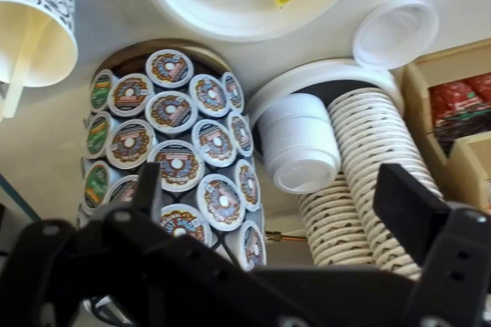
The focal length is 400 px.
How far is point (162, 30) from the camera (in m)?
0.451
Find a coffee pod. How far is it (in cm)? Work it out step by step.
Pixel: (169, 70)
Opposite edges: (145, 68), (193, 68)
Size in the image = 193 - 145 = 48 px
Actual size: about 5.1 cm
Depth = focal length * actual size / size in the image = 400 * 5.1 / 48 = 42.5 cm
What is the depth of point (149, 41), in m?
0.457
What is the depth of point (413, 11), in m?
0.448
